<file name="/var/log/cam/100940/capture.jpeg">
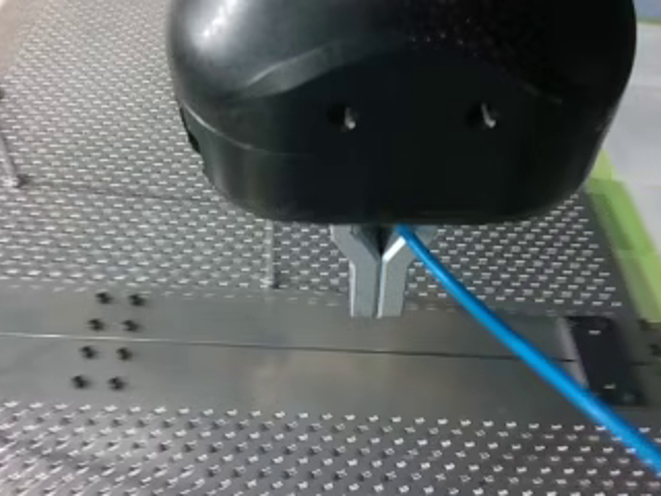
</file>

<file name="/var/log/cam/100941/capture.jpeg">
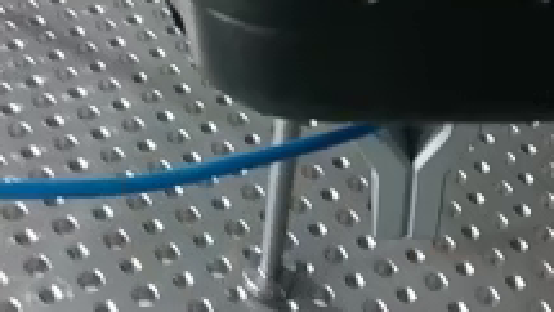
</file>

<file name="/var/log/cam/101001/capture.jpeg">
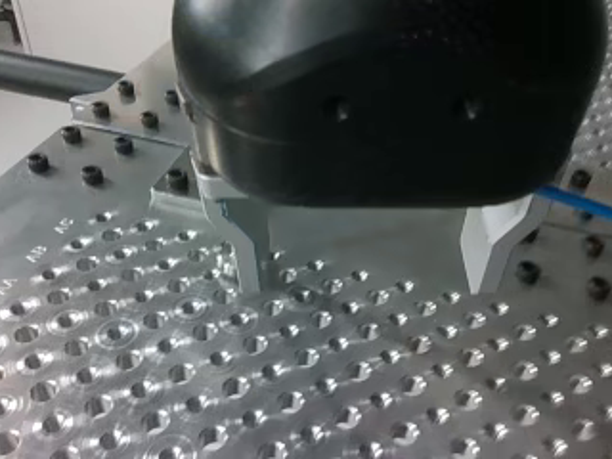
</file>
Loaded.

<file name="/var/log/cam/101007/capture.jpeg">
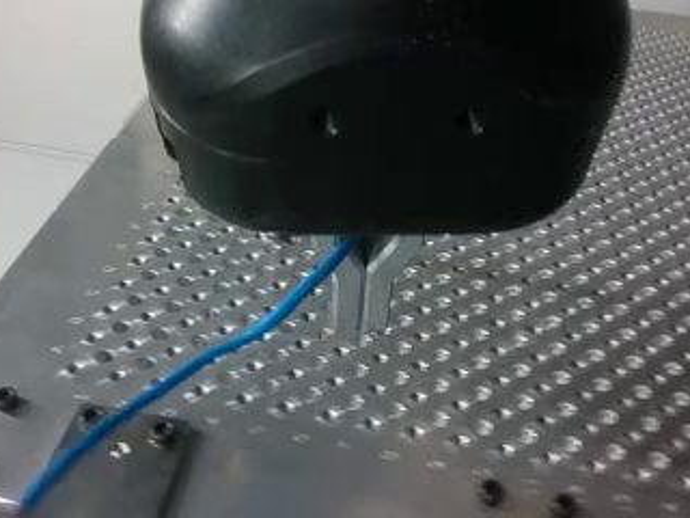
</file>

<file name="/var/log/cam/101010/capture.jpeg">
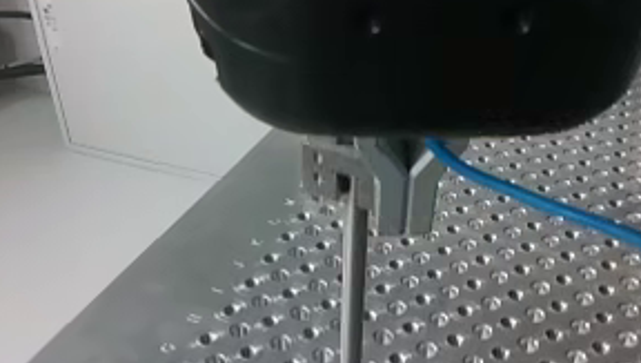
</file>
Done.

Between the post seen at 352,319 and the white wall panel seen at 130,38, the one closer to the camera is the post.
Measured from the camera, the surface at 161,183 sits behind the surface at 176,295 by 1327 millimetres.
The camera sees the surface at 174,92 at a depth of 1541 millimetres.
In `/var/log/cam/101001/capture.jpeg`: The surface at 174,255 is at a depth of 254 millimetres.
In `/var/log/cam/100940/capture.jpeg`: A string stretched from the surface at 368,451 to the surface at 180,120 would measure 476 millimetres.
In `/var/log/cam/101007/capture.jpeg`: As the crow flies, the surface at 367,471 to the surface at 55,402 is 140 millimetres.
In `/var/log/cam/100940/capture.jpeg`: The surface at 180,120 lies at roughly 783 millimetres from the camera.
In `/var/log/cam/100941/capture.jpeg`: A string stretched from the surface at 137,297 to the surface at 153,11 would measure 170 millimetres.
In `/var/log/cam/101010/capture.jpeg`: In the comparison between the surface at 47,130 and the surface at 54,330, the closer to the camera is the surface at 54,330.
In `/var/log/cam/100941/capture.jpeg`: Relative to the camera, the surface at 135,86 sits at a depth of 358 millimetres.
